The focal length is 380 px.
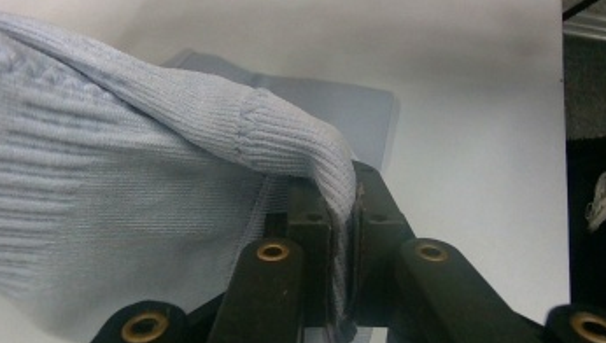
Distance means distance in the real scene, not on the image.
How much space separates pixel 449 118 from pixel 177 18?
0.206 meters

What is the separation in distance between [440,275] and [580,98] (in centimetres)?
111.5

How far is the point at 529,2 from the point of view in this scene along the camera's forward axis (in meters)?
0.266

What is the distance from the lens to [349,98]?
23.6cm

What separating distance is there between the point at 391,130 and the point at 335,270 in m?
0.154

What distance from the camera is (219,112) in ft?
0.341

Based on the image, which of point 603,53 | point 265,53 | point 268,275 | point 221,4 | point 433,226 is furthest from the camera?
point 603,53

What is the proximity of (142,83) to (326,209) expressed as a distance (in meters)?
0.064

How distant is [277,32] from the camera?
0.269 metres

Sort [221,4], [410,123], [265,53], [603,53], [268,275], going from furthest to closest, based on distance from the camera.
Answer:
[603,53] > [221,4] > [265,53] > [410,123] > [268,275]

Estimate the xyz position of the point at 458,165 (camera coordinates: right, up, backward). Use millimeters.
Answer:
(86, 3, -214)

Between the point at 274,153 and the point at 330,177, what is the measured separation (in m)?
0.017

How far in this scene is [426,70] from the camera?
0.806 ft

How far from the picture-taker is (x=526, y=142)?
0.218m

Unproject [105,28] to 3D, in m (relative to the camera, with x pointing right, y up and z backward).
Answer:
(-0.148, 0.107, -0.283)

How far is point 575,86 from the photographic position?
0.960 m

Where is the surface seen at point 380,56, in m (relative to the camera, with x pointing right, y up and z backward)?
(0.051, 0.075, -0.253)

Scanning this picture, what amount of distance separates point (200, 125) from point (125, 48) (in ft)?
0.686

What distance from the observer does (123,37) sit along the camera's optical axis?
0.912ft

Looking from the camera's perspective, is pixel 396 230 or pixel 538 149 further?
pixel 538 149

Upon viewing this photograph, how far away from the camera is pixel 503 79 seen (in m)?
0.239

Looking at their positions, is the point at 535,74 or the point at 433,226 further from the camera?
the point at 535,74
